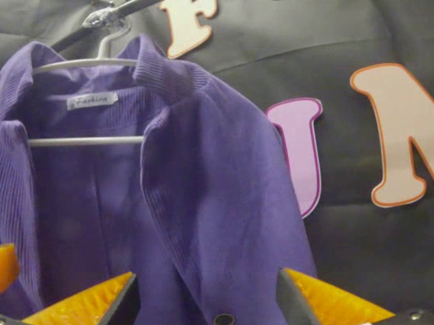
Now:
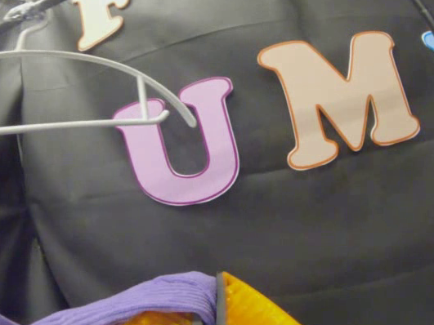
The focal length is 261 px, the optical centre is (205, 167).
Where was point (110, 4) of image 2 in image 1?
[198, 13]
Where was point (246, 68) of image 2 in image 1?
[338, 90]
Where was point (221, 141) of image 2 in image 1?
[305, 167]
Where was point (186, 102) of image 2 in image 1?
[273, 122]
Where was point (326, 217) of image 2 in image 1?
[400, 261]
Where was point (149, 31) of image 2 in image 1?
[237, 43]
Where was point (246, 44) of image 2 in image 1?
[338, 64]
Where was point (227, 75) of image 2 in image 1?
[317, 96]
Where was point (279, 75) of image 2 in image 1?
[371, 100]
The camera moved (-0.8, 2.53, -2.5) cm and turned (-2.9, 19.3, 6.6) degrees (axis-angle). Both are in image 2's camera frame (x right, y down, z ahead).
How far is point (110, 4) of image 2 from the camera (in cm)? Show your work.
Same point in image 1: (198, 13)
Lens distortion: too large to triangulate
Estimated depth ≈ 61.1 cm
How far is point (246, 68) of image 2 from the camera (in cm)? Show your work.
Same point in image 1: (338, 90)
Lens distortion: too large to triangulate
Estimated depth ≈ 52.4 cm
